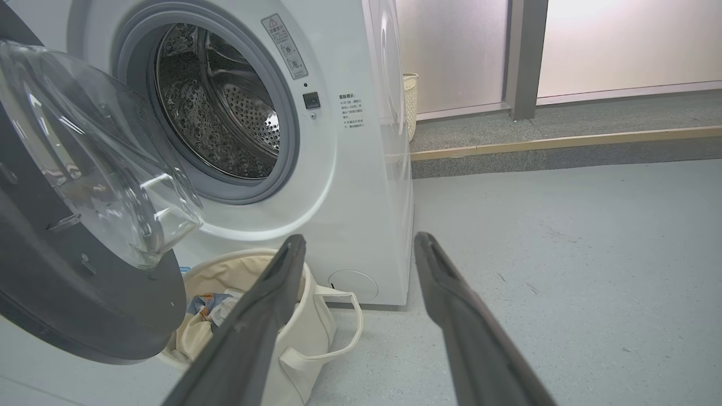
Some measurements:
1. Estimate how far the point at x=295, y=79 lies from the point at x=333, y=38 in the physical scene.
8.6 cm
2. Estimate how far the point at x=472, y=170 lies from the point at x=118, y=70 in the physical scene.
108.9 cm
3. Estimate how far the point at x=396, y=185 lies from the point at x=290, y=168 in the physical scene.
20.0 cm
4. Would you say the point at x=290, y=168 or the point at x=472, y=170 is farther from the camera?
The point at x=472, y=170
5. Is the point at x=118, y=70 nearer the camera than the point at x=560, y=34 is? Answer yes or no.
Yes
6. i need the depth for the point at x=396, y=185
53.5 cm
